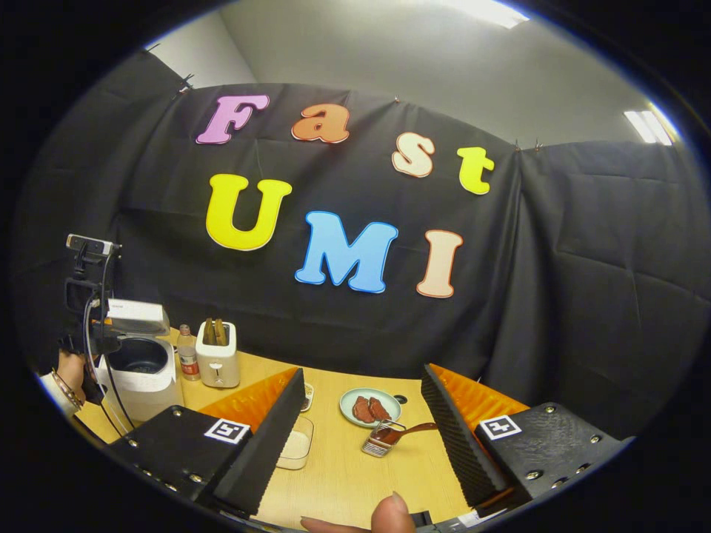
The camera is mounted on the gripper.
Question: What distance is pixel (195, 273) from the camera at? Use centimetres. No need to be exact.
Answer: Its depth is about 81cm.

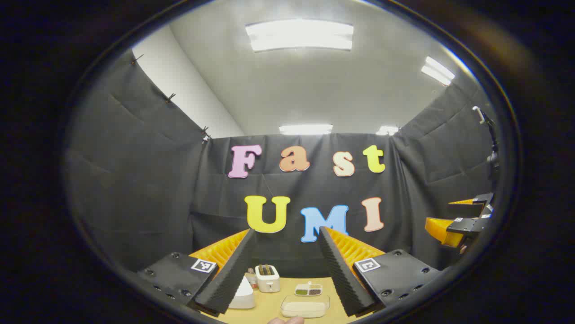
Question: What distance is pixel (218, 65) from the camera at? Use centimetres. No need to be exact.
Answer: Its depth is about 171cm.

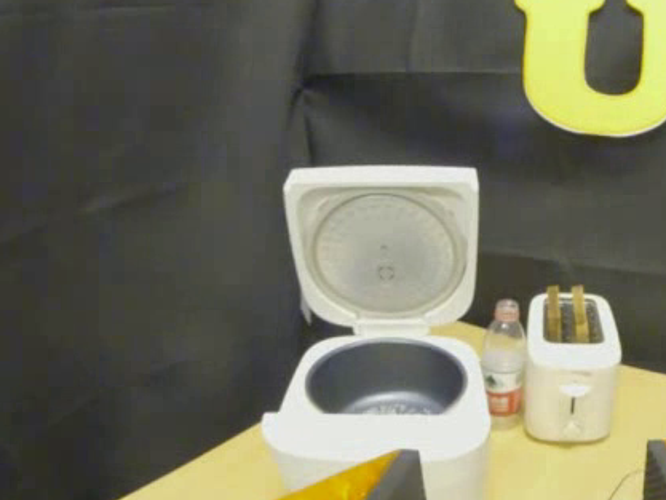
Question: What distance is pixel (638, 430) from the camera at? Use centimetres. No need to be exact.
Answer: Its depth is about 66cm.

